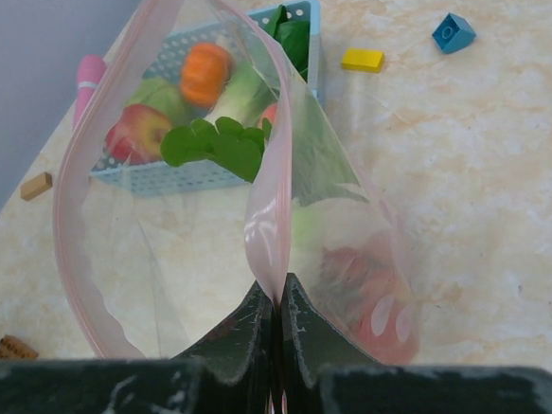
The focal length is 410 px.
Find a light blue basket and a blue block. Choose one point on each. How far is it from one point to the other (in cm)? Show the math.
Light blue basket: at (154, 178), depth ≈ 51.3 cm
Blue block: at (455, 35), depth ≈ 47.0 cm
Offset in the image plane ≈ 39.6 cm
Depth offset = 51.3 - 47.0 = 4.3 cm
Distance = √(offset in the image plane² + depth offset²) = √(39.6² + 4.3²) = 39.8 cm
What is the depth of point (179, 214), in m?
0.532
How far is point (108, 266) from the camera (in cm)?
53.3
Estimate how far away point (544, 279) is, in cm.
36.5
